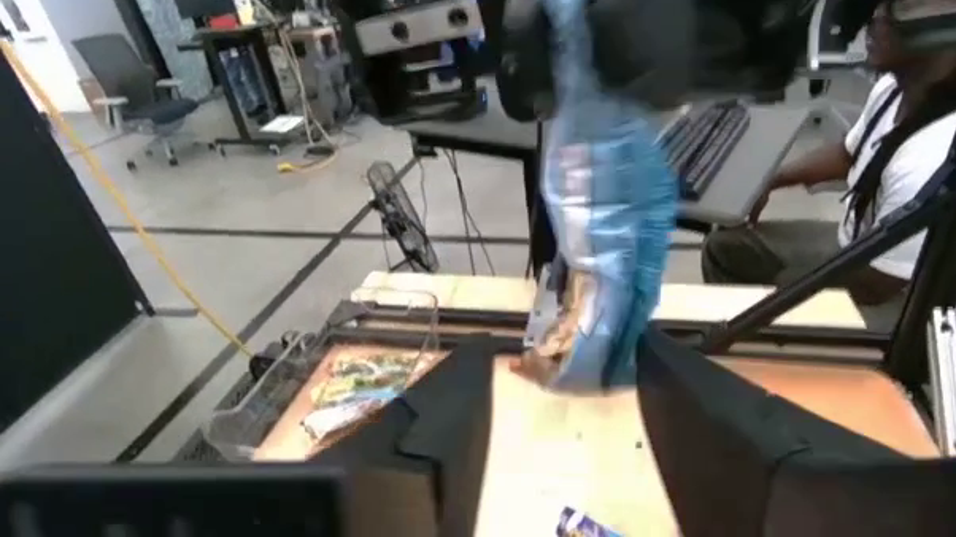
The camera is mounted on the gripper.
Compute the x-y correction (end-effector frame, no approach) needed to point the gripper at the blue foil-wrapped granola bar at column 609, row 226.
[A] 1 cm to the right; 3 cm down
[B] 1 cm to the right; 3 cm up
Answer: [B]
